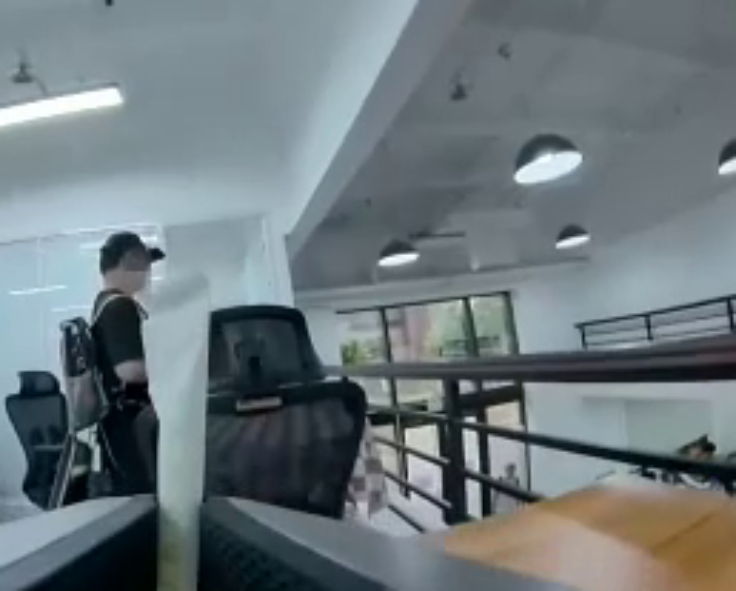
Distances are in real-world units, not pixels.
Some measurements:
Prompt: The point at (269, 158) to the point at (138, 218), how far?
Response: roughly 1.33 m

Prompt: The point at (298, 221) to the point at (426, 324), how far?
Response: roughly 4.36 m

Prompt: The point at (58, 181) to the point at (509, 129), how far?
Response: roughly 5.19 m

